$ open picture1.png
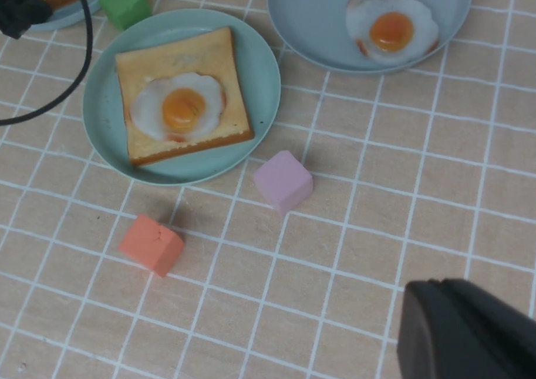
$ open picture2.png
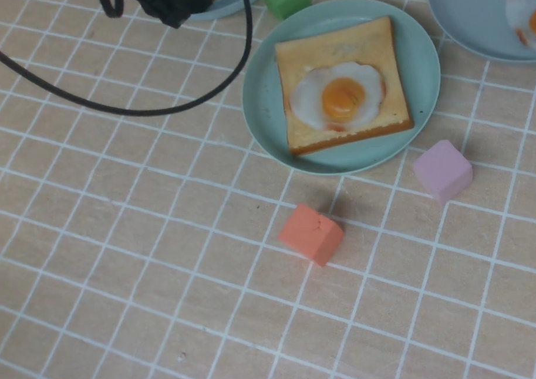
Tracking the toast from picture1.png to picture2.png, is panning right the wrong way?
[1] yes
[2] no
2
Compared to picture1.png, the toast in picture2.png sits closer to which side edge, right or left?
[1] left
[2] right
2
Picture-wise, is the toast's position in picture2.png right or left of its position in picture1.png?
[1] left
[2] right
2
